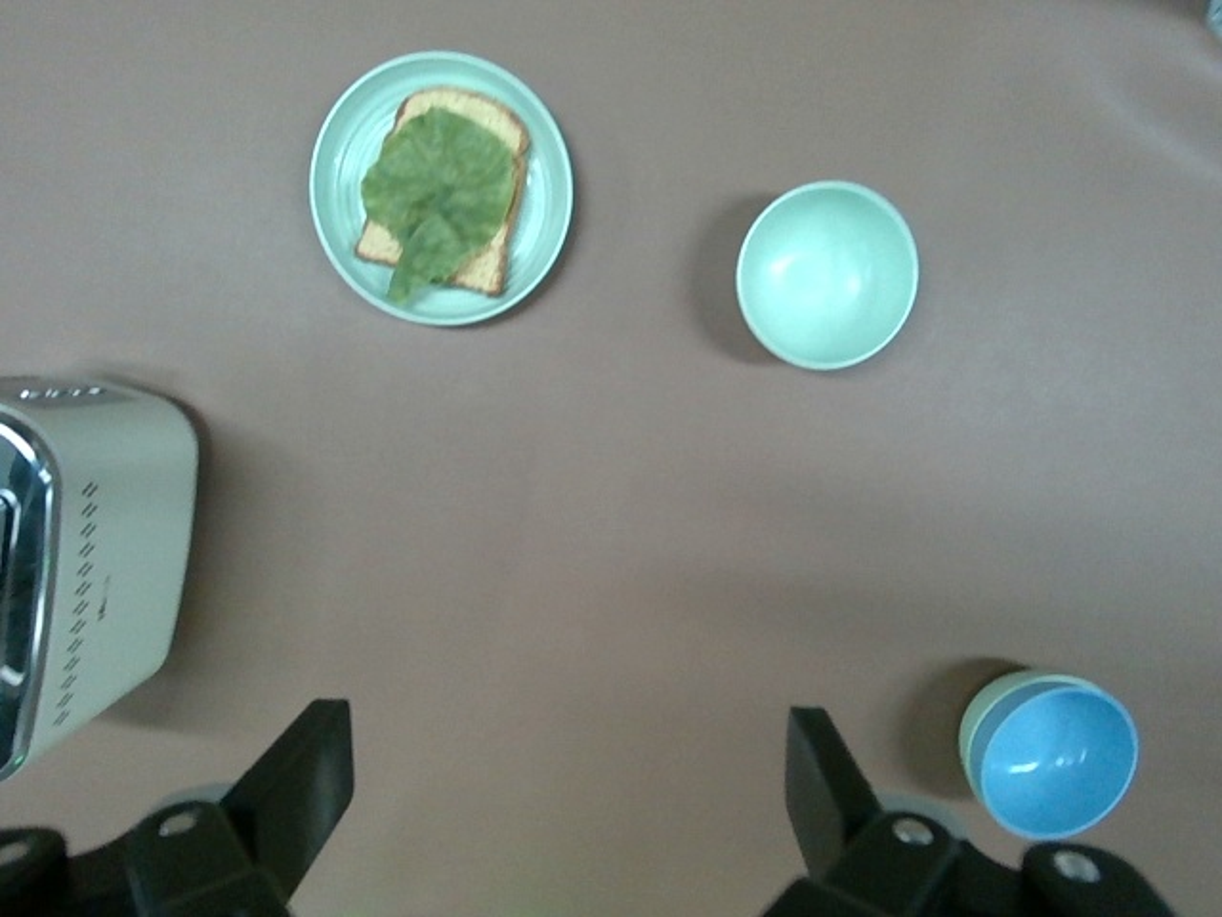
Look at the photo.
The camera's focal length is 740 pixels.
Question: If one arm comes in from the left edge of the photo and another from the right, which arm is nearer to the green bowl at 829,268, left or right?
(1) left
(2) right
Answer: (2) right

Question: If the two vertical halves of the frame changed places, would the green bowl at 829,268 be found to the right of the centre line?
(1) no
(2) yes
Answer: (1) no

